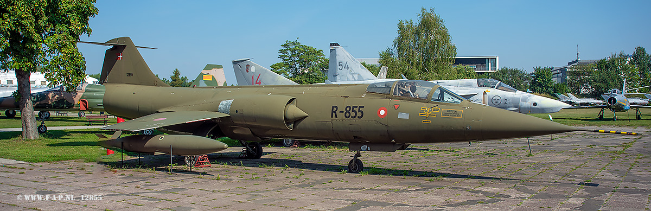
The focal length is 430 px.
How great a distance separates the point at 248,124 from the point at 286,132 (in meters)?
0.99

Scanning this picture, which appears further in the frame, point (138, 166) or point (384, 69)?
point (384, 69)

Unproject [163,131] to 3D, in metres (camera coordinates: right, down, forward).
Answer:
(-4.62, 0.74, 12.19)

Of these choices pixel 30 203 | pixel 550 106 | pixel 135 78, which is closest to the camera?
pixel 30 203

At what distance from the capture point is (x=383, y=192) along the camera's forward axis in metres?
7.36

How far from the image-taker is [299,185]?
26.6ft

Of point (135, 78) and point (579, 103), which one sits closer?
point (135, 78)

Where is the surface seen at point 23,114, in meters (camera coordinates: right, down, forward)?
(-11.50, 0.35, 16.28)

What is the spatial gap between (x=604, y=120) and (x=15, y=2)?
37.8 m

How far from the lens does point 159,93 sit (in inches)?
502

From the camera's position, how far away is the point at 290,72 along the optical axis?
177 ft

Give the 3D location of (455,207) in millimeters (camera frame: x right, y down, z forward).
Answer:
(1879, 1475, 6195)

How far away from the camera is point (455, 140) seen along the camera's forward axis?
29.0 ft

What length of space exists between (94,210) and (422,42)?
129ft

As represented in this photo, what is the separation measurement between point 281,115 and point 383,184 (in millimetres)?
2997

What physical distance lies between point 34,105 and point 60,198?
1652cm

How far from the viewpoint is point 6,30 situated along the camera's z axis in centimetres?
1393

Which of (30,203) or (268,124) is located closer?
(30,203)

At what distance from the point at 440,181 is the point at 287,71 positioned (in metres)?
46.4

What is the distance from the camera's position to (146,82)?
14000mm

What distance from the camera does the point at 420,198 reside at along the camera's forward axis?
684 centimetres

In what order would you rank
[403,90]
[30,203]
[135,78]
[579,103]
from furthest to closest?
[579,103] > [135,78] > [403,90] > [30,203]

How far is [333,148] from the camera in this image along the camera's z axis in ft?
50.6
